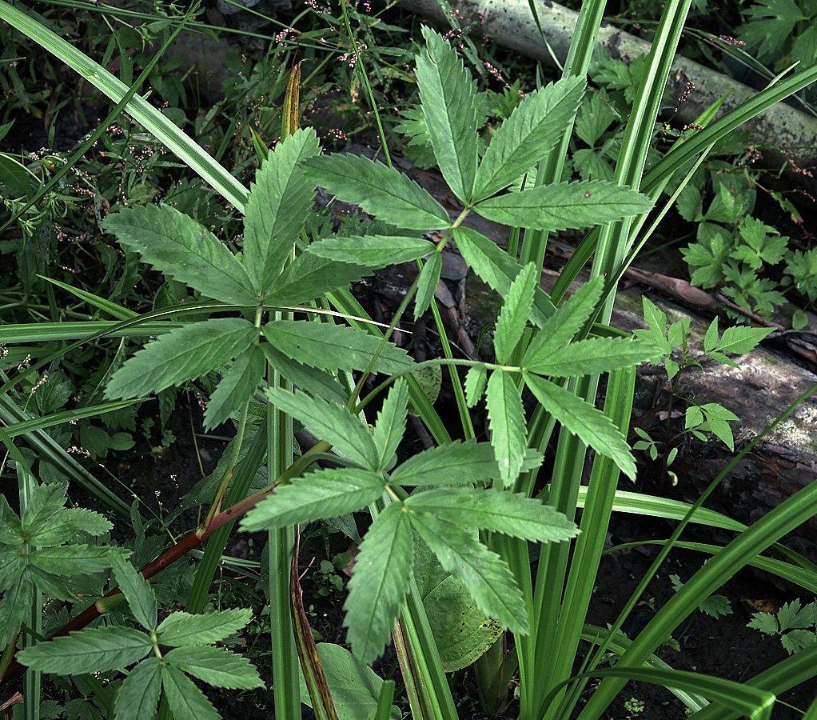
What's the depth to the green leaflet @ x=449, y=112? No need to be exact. The depth is 31 cm.
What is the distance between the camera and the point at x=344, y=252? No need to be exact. About 31 cm.
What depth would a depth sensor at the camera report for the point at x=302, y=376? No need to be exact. It's about 32 cm away.
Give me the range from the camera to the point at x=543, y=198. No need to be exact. Roughly 31 cm.
